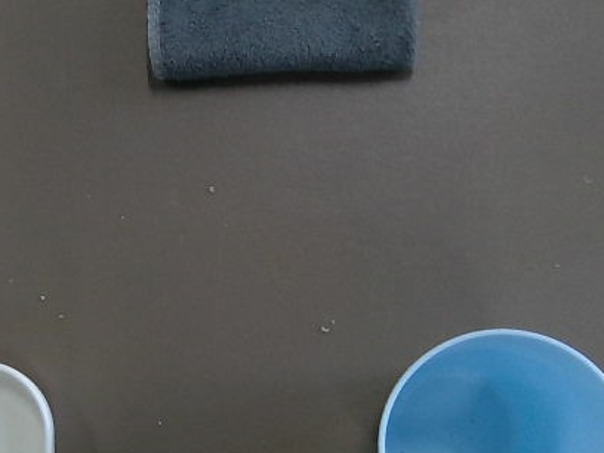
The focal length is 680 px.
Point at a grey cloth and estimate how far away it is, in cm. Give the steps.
Location: (222, 21)
Opposite edges: (148, 23), (413, 23)
Span in the image = 413 − 148 = 265 px
Real span ≈ 12.0 cm
Depth = focal length × real span ÷ span in the image = 680 × 12.0 ÷ 265 = 30.8 cm
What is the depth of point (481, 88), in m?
0.31
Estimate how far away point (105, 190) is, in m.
0.33
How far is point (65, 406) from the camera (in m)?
0.32
